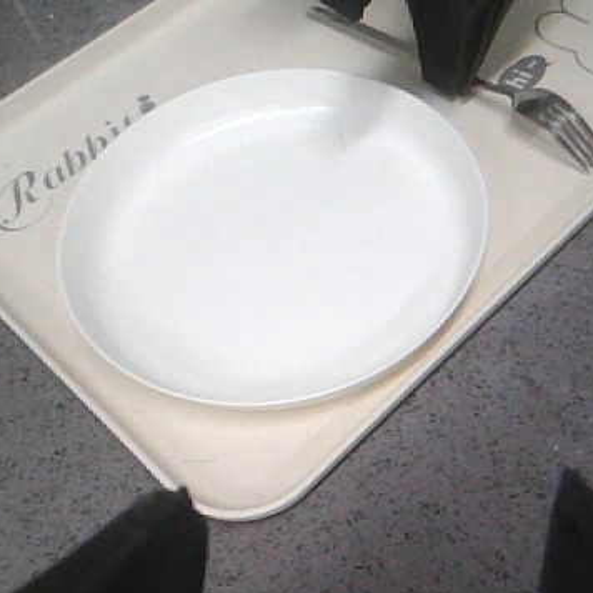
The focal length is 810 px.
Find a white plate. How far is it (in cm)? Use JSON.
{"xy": [270, 240], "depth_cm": 36.4}
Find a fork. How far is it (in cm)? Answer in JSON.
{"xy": [548, 109], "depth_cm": 37.3}
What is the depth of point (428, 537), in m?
0.294
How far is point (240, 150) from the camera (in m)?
0.395
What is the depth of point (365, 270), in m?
0.351
